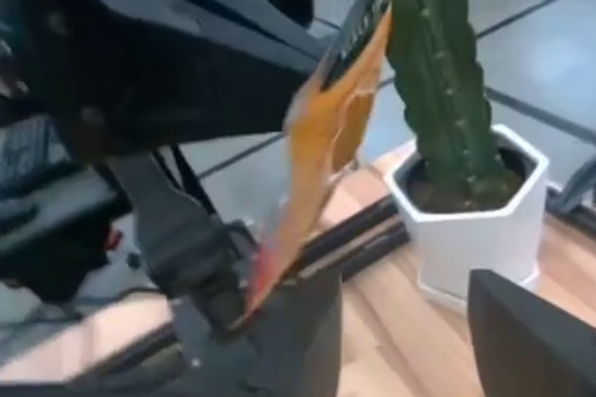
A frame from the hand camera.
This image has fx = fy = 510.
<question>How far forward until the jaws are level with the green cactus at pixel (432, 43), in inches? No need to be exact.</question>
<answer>Around 11 inches to go.</answer>
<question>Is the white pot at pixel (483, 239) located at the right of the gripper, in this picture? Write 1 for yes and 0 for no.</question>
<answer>1</answer>
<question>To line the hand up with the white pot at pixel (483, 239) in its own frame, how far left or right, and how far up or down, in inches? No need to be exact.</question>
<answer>Move 4 inches to the right and 5 inches down.</answer>
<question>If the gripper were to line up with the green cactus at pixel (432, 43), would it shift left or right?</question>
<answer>Pretty sure it's right.</answer>
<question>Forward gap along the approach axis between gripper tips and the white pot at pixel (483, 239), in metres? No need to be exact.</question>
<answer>Roughly 0.29 metres ahead of the tips.</answer>
